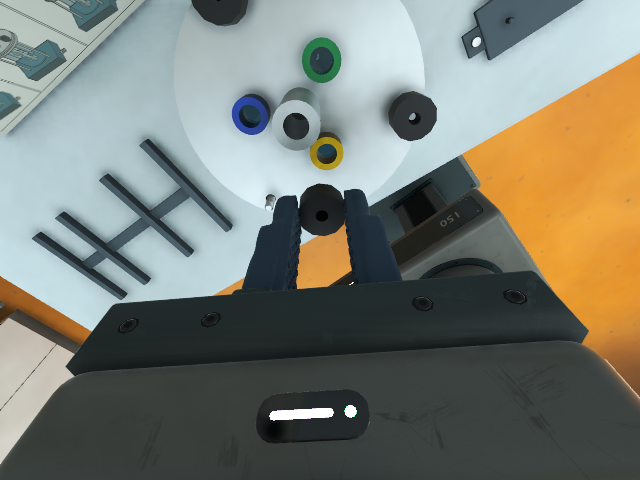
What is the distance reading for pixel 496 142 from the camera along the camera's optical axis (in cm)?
127.1

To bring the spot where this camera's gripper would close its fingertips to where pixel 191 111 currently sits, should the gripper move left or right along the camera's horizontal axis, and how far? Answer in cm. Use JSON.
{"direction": "left", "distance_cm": 8.0}

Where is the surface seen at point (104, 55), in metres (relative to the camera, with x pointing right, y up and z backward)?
(-0.230, 0.197, -0.323)

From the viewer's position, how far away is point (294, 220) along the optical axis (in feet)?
0.461

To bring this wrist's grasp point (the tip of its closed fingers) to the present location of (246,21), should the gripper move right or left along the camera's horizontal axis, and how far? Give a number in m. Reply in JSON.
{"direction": "left", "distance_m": 0.040}

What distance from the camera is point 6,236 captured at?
0.449 metres

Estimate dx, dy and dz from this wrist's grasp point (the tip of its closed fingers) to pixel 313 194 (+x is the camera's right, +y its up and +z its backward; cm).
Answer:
(-0.4, 0.6, 1.2)

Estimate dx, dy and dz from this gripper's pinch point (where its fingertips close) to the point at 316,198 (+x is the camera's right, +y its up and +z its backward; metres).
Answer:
(-0.003, 0.004, 0.012)

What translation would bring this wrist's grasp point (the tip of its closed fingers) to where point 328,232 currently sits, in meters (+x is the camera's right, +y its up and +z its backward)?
(0.004, -0.013, 0.001)

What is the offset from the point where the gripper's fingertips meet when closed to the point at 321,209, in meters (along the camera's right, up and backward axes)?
(0.000, -0.001, 0.009)

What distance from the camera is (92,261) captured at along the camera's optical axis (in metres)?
0.471

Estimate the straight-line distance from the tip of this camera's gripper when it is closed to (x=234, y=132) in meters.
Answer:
0.082

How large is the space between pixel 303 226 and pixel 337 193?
2.5 cm

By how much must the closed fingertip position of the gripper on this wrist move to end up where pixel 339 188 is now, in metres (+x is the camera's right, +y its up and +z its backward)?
(0.013, 0.020, -0.052)

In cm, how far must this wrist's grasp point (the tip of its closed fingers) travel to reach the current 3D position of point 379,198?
27.1

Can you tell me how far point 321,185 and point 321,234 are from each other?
0.085 feet

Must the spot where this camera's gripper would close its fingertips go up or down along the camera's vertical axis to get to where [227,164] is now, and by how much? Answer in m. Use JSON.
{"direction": "up", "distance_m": 0.034}

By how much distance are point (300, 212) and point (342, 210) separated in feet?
0.070

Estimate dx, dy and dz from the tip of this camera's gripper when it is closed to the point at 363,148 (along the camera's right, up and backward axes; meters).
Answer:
(0.028, 0.044, -0.037)

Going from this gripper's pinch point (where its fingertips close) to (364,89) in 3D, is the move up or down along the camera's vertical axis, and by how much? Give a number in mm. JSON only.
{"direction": "up", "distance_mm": 73}
